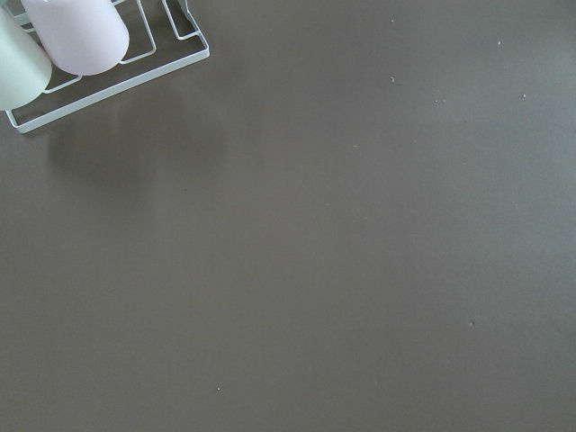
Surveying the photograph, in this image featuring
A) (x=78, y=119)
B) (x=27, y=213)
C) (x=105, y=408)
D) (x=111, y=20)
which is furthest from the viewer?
(x=78, y=119)

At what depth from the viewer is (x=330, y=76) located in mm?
508

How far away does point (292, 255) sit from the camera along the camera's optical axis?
17.66 inches

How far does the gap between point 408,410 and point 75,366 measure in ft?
1.081

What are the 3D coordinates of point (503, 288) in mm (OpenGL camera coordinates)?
(241, -78, -468)

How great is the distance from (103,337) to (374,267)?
11.24 inches

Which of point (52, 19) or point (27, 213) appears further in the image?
point (27, 213)

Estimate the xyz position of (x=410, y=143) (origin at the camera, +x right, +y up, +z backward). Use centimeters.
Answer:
(14.6, 8.9, -49.9)

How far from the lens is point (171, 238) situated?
438mm

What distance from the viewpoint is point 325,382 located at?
16.56 inches

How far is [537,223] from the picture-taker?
493 mm

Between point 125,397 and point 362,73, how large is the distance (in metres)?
0.442

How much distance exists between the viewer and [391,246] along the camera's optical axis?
0.465m

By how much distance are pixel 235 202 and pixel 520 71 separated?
1.344 ft

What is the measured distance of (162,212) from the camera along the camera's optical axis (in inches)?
17.44

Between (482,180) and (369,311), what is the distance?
212mm

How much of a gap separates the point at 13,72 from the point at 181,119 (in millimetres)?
167

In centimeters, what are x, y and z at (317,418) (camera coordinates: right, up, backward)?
(2.8, -19.6, -41.2)

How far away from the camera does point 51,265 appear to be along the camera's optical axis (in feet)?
1.367

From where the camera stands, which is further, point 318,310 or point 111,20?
point 318,310

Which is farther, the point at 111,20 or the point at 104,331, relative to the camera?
the point at 104,331

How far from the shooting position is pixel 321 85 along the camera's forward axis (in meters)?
0.504

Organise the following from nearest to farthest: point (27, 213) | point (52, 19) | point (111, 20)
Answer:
point (52, 19), point (111, 20), point (27, 213)
